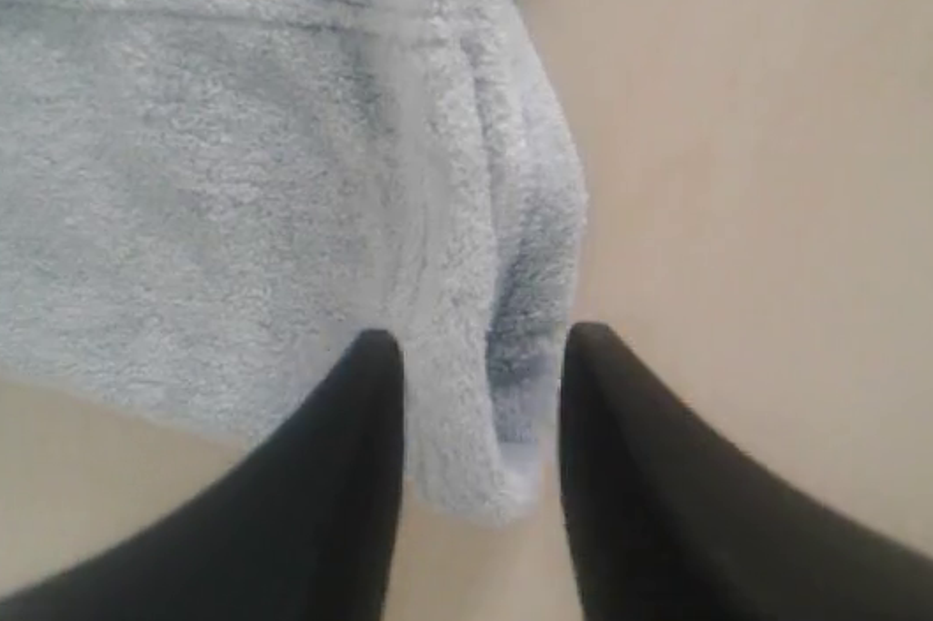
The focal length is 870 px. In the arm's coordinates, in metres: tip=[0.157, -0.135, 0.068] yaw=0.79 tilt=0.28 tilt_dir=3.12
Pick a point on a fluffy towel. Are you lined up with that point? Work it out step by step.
Fluffy towel: at (244, 122)
Going straight down, the gripper lands at: (550, 298)
Error right in the image ~ -0.067 m
Error up in the image ~ 0.036 m
Image right, in the arm's axes = (cos(yaw), sin(yaw)) = (cos(0.79), sin(0.79)) = (0.704, 0.710)
Image up, in the arm's axes = (-sin(yaw), cos(yaw)) = (-0.710, 0.704)
Move = error right * image right + error up * image up = -0.067 * (0.704, 0.710) + 0.036 * (-0.710, 0.704) = (-0.073, -0.022) m
New position = tip + move = (0.157, -0.135) + (-0.073, -0.022) = (0.084, -0.157) m
Length of the move = sqrt((-0.073)**2 + (-0.022)**2) = 0.076 m
Lined up (within 0.02 m)? 0.076 >= 0.02, so no
